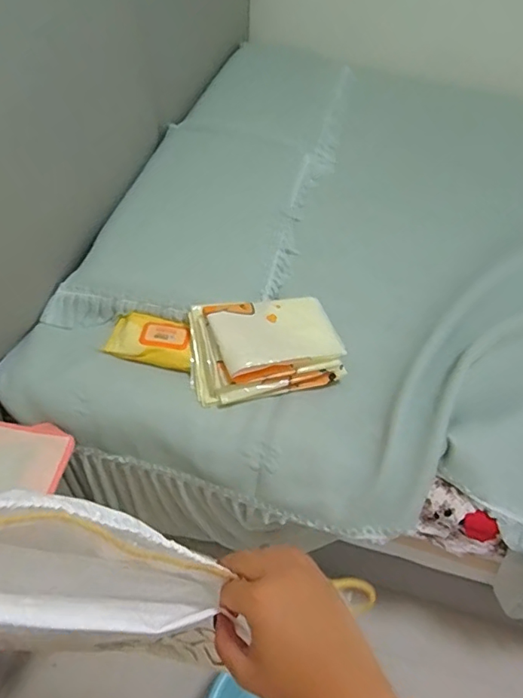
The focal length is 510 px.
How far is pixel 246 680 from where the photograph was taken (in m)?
0.319

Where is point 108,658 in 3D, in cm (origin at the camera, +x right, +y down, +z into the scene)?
(-33.6, 67.7, 112.2)

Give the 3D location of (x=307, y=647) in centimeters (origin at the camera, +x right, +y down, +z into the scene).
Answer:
(2.8, 18.2, 31.3)

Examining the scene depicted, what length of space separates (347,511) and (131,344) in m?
0.521

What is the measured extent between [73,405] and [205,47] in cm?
111.8

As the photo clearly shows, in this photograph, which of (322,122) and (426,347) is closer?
(426,347)

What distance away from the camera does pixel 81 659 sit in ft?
3.636

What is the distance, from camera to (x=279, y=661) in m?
0.313

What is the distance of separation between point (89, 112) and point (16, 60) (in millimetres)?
144

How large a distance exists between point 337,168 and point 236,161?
0.314m

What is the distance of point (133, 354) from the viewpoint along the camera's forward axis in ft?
3.345

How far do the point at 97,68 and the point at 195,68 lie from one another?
0.697 meters

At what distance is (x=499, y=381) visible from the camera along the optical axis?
103.3 cm

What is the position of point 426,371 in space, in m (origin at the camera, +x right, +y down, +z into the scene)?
(0.331, 0.044, 1.024)

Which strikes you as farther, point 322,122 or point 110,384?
point 322,122

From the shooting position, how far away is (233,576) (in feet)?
1.169

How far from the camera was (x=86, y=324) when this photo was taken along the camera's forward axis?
104.7cm

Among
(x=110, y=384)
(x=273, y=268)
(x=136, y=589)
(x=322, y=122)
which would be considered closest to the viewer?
(x=136, y=589)

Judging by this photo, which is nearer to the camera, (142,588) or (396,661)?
(142,588)

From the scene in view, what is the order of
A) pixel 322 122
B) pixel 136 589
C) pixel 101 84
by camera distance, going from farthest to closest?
pixel 322 122 → pixel 101 84 → pixel 136 589

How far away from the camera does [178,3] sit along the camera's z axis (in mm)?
1264

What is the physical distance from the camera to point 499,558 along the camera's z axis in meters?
0.936

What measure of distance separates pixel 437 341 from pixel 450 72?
122.3cm
